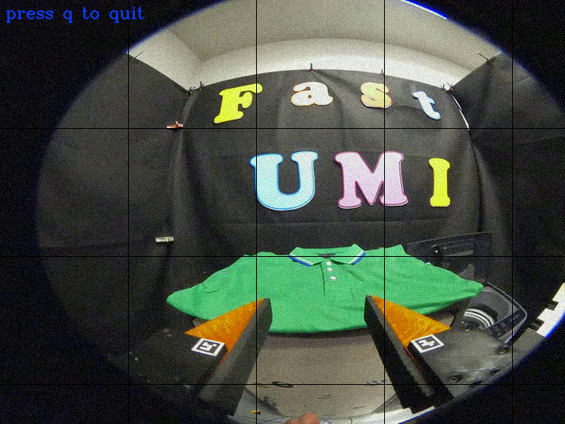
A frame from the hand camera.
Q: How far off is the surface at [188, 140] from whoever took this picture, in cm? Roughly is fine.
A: 93 cm
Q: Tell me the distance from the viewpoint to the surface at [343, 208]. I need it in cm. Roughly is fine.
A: 84 cm
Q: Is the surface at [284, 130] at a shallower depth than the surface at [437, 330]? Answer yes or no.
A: no
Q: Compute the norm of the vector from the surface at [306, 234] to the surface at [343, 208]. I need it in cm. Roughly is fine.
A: 22 cm
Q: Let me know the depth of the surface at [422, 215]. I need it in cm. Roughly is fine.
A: 78 cm
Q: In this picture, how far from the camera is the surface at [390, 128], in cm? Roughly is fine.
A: 80 cm
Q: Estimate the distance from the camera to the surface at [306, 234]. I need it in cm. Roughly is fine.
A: 86 cm
